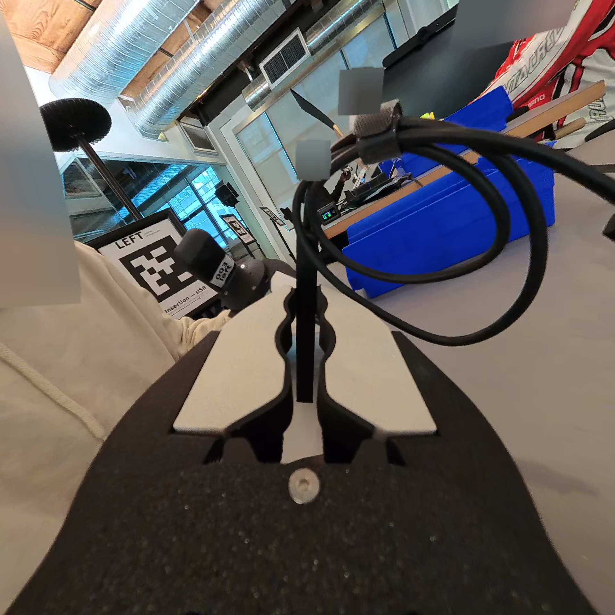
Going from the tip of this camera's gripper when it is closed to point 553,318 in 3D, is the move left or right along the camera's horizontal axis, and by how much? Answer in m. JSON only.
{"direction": "right", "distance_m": 0.210}

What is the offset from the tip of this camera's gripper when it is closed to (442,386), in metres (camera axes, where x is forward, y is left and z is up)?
(-0.069, -0.039, -0.032)

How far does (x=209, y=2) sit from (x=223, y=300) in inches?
172.56

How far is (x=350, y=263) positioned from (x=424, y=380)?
0.058m

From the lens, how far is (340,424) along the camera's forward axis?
0.229ft

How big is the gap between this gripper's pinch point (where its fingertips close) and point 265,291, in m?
0.184

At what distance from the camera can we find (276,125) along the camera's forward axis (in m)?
4.576

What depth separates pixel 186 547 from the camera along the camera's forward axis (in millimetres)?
42

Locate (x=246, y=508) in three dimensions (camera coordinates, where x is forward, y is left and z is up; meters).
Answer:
(0.046, 0.011, -0.036)

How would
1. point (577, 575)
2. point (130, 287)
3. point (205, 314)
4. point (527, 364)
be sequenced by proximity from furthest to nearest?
point (205, 314)
point (130, 287)
point (527, 364)
point (577, 575)

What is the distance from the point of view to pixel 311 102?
4282 mm

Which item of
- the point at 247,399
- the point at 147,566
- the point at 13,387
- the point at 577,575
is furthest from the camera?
the point at 13,387

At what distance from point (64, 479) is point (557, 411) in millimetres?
411

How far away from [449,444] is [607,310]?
0.246 m

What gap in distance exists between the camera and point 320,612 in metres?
0.036

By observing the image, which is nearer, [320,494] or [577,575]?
[320,494]

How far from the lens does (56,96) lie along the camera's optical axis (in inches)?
95.34

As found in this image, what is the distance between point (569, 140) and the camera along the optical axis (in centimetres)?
70.7

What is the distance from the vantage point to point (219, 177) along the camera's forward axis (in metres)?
4.887

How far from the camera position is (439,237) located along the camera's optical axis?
374mm

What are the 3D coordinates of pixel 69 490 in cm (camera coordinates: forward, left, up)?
(24.9, 23.0, -17.7)

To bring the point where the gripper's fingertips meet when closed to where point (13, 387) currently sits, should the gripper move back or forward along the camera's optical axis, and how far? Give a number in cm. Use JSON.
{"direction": "forward", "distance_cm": 9.8}

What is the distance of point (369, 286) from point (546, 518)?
0.332 meters

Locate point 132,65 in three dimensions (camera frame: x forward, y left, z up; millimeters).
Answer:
(2382, 1613, 2237)

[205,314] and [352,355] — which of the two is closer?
[352,355]

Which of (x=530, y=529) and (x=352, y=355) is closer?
(x=530, y=529)

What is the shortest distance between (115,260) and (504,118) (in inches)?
43.83
